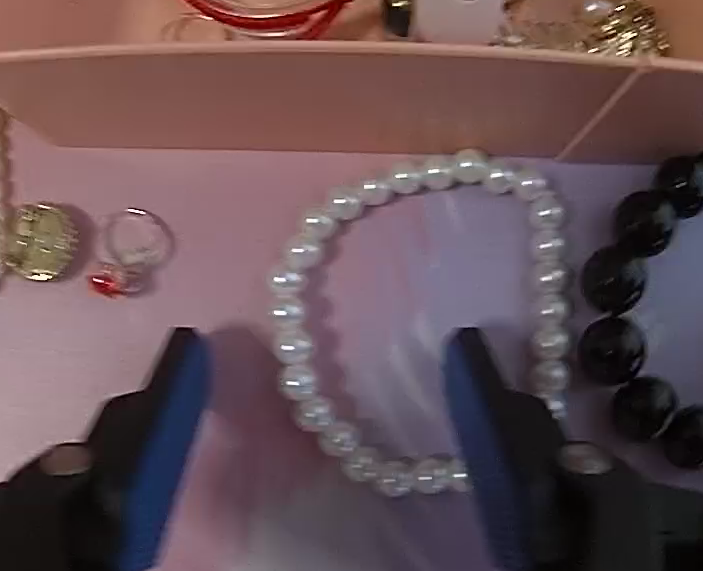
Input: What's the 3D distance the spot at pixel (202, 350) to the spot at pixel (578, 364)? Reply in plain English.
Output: Measured in 3D, the distance from the spot at pixel (202, 350) to the spot at pixel (578, 364) is 8.2 centimeters.
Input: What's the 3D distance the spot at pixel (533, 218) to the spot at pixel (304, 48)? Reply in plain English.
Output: Measured in 3D, the distance from the spot at pixel (533, 218) to the spot at pixel (304, 48) is 7.0 centimeters.
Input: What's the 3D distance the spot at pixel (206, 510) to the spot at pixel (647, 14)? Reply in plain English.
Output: Measured in 3D, the distance from the spot at pixel (206, 510) to the spot at pixel (647, 14) is 16.8 centimeters.
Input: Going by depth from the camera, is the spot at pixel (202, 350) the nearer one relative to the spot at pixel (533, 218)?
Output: Yes
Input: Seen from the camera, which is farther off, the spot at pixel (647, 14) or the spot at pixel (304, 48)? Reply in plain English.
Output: Given the spot at pixel (647, 14) and the spot at pixel (304, 48), the farther one from the lens is the spot at pixel (647, 14).
